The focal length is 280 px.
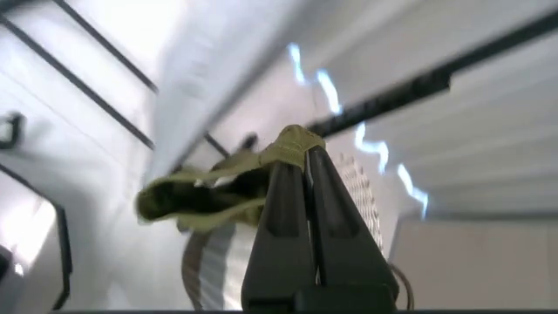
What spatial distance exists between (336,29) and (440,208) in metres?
1.039

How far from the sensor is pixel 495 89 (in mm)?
890

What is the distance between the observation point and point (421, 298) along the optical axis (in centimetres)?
109.5

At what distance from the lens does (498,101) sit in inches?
35.91

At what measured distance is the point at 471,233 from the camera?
3.628ft

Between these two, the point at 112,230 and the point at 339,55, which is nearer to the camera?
the point at 112,230

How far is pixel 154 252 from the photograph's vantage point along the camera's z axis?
2.563 ft

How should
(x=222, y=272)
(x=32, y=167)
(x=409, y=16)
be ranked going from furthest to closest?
(x=409, y=16) > (x=32, y=167) > (x=222, y=272)

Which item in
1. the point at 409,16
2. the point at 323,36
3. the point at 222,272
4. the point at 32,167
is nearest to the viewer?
the point at 222,272

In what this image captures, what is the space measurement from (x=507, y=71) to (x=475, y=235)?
0.620 m

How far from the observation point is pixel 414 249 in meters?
1.246

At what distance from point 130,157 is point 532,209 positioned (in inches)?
58.06

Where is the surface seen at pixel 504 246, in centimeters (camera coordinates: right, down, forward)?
(81.8, 32.1, 100.3)

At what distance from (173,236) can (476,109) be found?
1.077 meters

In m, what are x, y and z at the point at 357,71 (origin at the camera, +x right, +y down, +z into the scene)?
(0.319, -0.346, 1.129)

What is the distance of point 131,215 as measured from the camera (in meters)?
0.774

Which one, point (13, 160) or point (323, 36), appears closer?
point (13, 160)

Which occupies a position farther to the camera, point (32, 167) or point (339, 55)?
point (339, 55)

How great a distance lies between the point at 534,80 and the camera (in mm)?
821

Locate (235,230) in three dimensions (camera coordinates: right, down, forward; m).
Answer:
(-0.085, 0.149, 0.572)

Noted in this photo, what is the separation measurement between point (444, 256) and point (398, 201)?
0.359 metres

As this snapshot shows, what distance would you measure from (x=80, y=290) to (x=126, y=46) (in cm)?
69.5

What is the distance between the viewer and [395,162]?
1.369 meters
